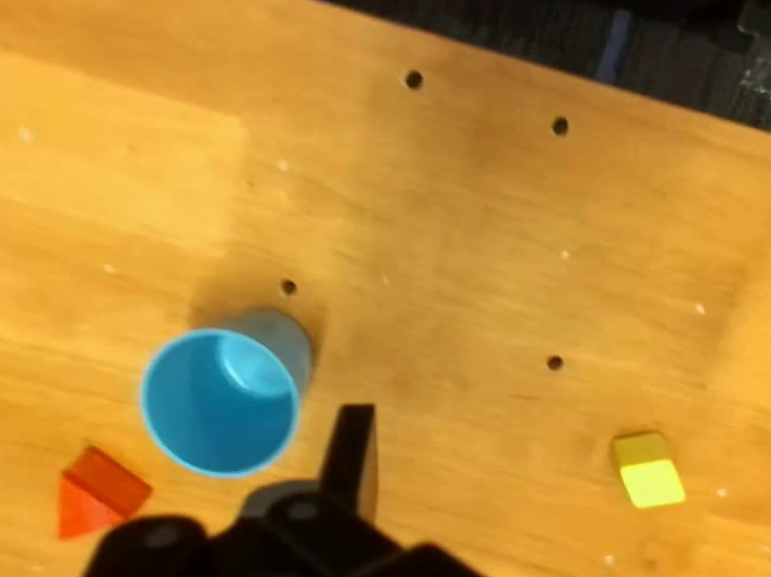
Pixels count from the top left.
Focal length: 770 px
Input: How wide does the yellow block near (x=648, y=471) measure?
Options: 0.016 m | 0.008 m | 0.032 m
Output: 0.032 m
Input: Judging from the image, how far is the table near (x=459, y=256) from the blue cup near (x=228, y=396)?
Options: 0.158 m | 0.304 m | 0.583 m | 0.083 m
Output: 0.158 m
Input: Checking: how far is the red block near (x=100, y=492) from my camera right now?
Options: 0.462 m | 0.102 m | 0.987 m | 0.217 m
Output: 0.462 m
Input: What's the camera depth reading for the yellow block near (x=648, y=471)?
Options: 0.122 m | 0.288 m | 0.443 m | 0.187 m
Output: 0.443 m
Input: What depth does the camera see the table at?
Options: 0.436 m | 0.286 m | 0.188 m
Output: 0.436 m
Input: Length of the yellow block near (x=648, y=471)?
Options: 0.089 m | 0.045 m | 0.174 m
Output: 0.045 m
